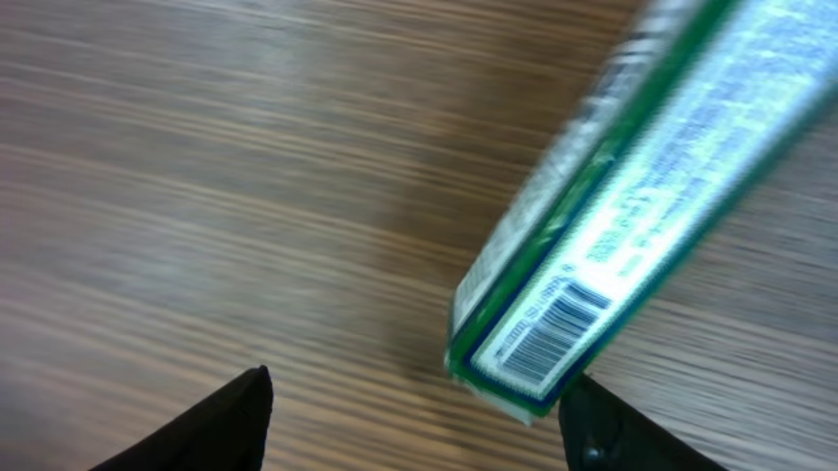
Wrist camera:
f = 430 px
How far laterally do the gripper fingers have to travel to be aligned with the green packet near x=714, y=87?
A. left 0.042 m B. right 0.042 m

B

